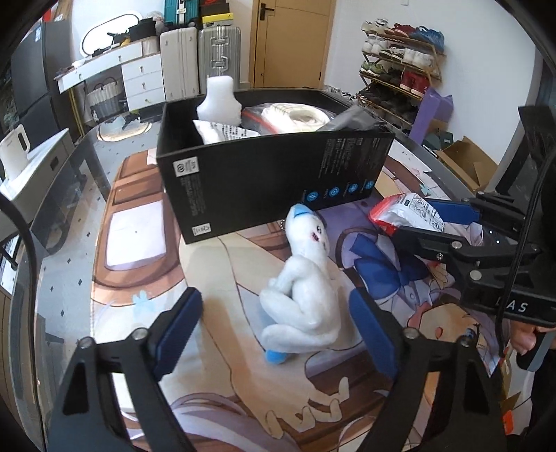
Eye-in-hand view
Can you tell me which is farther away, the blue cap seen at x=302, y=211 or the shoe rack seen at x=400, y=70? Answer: Of the blue cap seen at x=302, y=211 and the shoe rack seen at x=400, y=70, the camera is farther from the shoe rack.
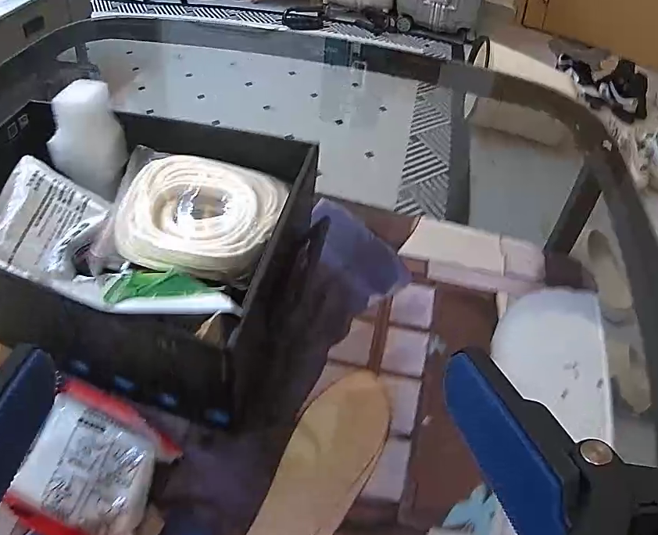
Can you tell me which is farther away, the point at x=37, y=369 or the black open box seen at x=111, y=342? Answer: Of the point at x=37, y=369 and the black open box seen at x=111, y=342, the camera is farther from the black open box seen at x=111, y=342.
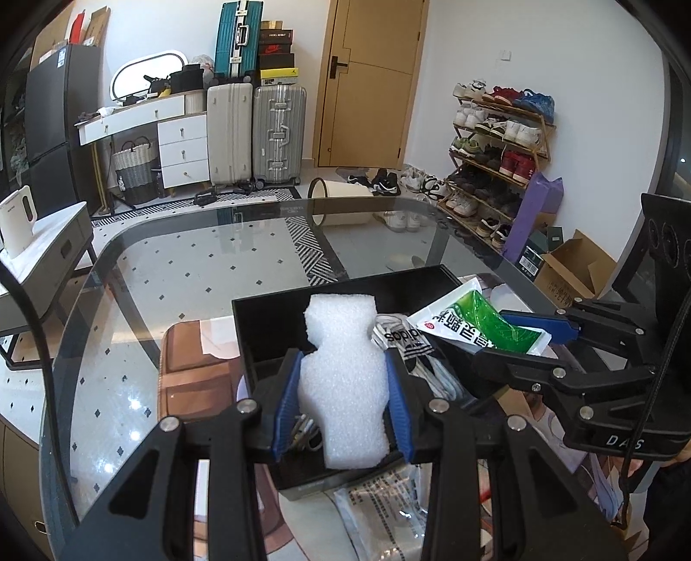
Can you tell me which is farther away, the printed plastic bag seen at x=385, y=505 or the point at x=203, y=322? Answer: Of the printed plastic bag seen at x=385, y=505 and the point at x=203, y=322, the camera is farther from the point at x=203, y=322.
